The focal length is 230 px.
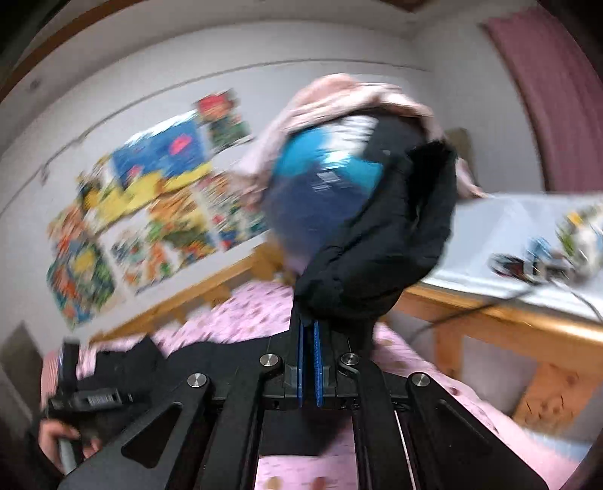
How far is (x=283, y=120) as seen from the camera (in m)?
0.382

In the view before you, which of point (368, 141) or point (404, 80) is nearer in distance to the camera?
point (368, 141)

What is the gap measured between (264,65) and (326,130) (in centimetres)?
114.5

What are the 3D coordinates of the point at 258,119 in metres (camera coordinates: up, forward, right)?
(0.711, 1.060, -0.236)

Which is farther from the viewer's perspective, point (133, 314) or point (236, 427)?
point (133, 314)

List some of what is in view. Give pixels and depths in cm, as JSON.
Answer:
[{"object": "jacket", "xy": [124, 362], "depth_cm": 40.9}]

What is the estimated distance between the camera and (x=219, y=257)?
3.553 ft

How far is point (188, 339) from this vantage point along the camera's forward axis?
1.739ft

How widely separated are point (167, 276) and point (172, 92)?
0.969 m

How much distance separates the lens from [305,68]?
1.101m

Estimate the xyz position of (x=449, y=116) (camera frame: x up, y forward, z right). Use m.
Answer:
(1.283, 1.561, 1.361)

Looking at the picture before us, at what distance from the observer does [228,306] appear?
61.1cm

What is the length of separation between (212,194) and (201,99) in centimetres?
54.2

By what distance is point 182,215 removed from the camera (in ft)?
3.256

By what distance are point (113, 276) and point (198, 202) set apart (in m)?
0.591

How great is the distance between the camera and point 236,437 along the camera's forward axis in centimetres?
4.4

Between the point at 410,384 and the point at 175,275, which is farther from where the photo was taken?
the point at 175,275

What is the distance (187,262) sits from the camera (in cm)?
102.4
